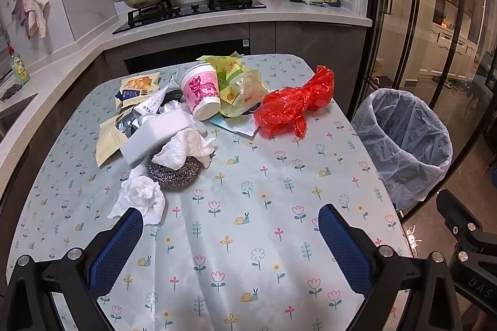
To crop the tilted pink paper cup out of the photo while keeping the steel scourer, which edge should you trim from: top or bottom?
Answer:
Top
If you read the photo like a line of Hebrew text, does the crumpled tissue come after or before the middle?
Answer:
After
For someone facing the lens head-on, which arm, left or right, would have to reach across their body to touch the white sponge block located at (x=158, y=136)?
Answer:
Left
